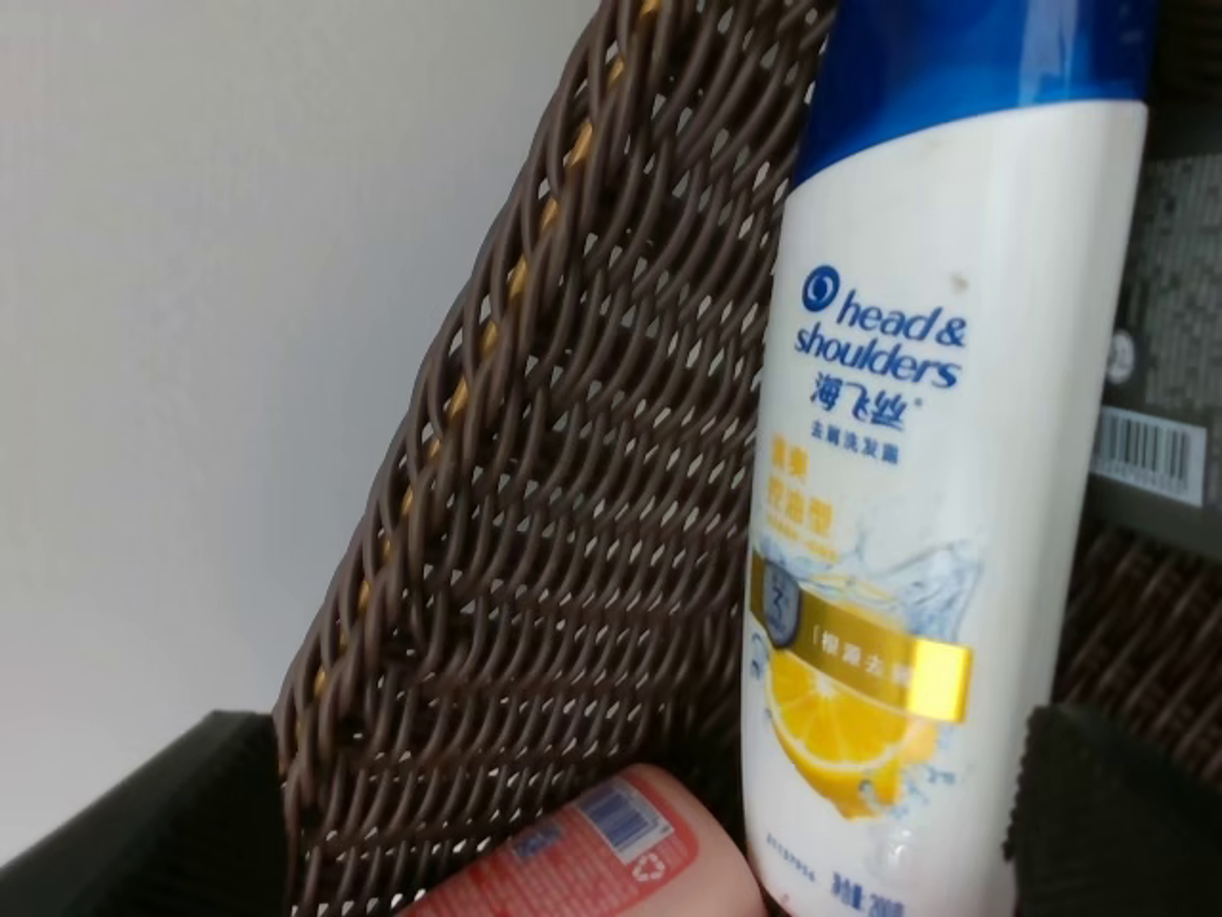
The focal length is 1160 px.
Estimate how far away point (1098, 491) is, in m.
0.19
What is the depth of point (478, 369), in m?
0.20
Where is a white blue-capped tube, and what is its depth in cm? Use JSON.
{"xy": [915, 497], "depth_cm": 18.1}
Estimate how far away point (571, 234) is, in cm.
18.5
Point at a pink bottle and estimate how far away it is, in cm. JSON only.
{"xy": [613, 851], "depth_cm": 22.9}
